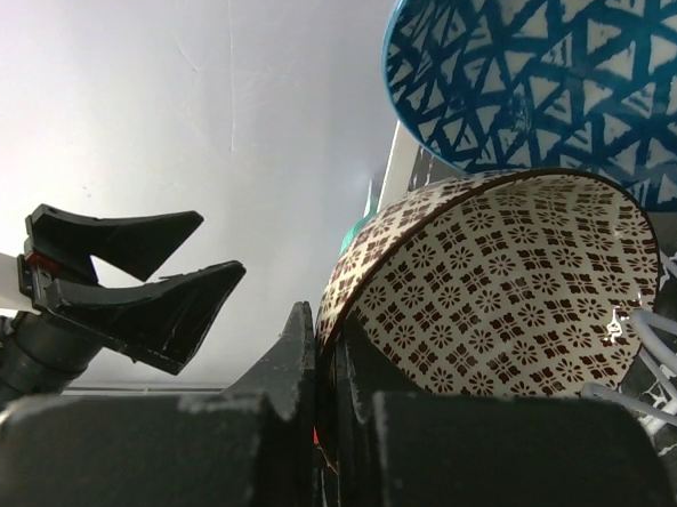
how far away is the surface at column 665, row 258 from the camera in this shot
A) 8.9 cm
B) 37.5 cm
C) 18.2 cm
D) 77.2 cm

C

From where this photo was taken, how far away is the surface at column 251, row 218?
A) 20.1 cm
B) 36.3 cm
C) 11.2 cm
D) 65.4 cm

D

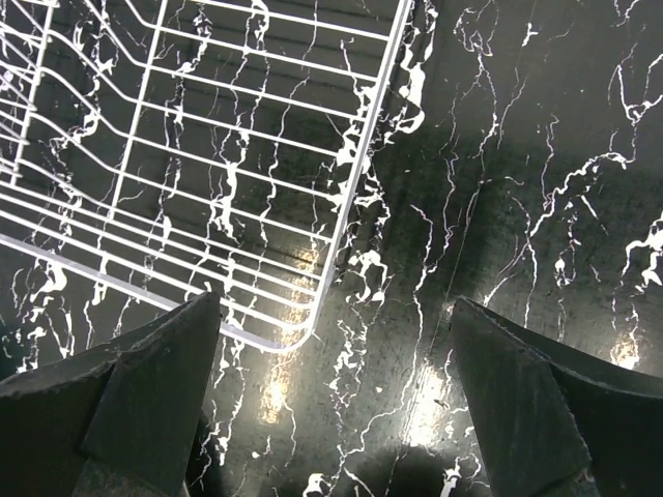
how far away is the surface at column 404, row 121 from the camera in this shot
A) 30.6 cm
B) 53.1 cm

A

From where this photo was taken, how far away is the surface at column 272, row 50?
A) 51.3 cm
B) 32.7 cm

B

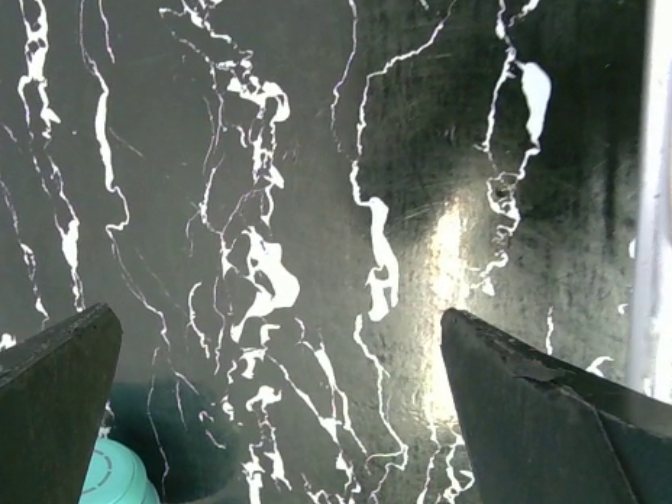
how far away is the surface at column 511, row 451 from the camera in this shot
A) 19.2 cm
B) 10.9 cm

B

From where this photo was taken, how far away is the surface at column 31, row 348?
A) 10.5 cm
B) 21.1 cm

A

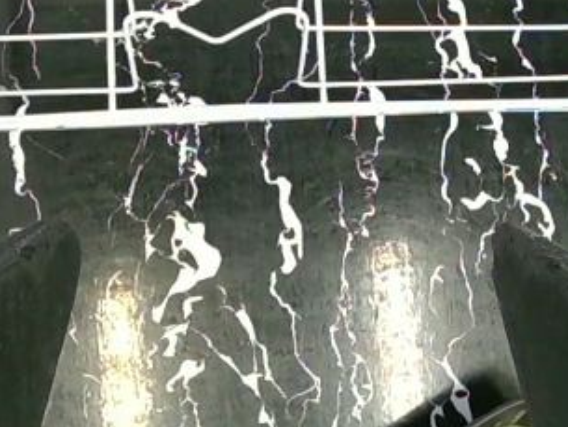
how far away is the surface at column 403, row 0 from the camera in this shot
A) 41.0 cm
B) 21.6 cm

A

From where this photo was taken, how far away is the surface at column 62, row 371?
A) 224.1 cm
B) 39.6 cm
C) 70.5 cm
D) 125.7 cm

B

